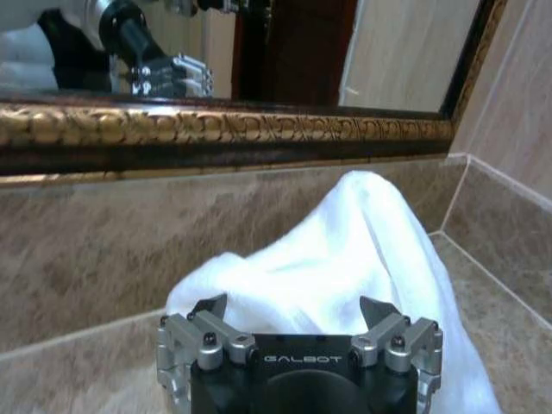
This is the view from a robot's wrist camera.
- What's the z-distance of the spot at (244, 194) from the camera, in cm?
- 29.3cm.
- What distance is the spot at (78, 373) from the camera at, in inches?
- 9.1in.
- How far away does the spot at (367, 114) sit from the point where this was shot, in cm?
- 33.0cm.
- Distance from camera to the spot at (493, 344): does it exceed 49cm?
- No.
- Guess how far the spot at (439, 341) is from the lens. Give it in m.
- 0.160m.
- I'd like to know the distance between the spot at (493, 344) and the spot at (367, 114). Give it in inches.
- 11.1in.
